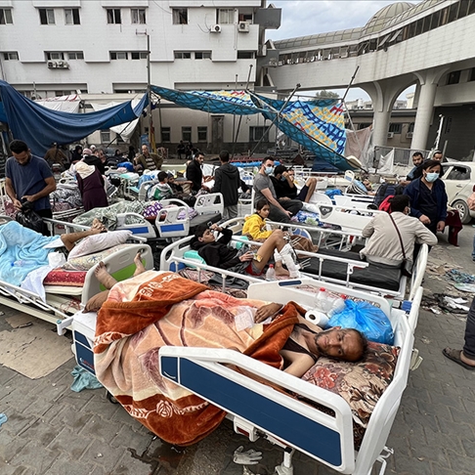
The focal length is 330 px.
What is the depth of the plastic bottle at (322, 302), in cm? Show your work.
Edges: (322, 287), (322, 312)
True span ~ 18.7 cm
Span in the image = 312 - 287 = 25 px
Distance = focal length * true span / span in the image = 330 * 18.7 / 25 = 246.8 cm
